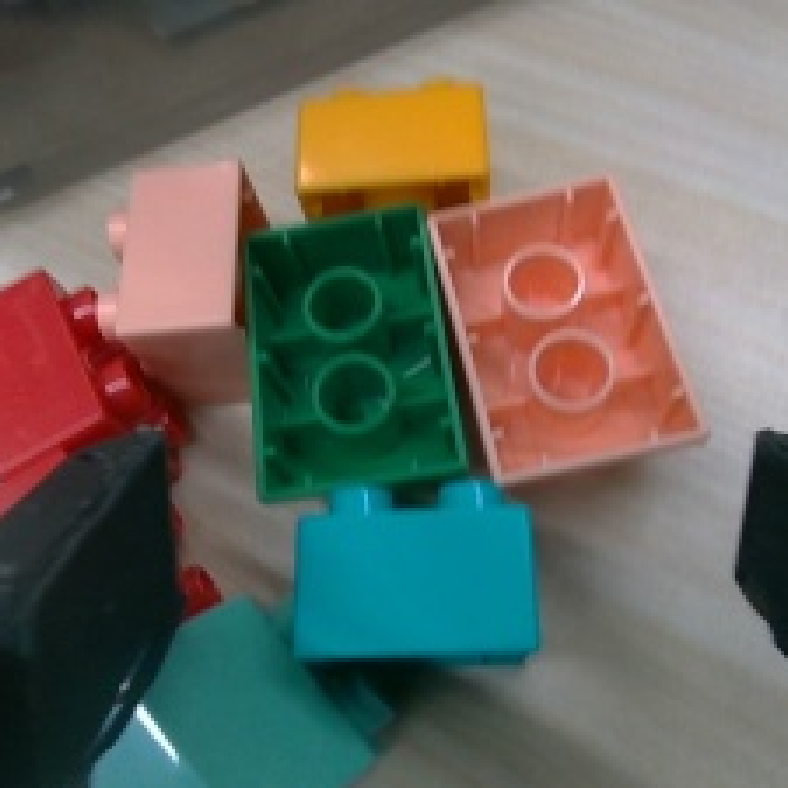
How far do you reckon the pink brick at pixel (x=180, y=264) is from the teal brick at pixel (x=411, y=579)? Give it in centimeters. 6.3cm
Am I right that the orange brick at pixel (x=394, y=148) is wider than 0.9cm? yep
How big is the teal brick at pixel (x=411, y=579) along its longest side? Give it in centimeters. 3.2cm
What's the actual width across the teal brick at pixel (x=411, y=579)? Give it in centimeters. 1.9cm
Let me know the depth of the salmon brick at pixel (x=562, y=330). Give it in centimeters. 12.3cm
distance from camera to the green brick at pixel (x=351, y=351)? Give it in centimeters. 12.5cm
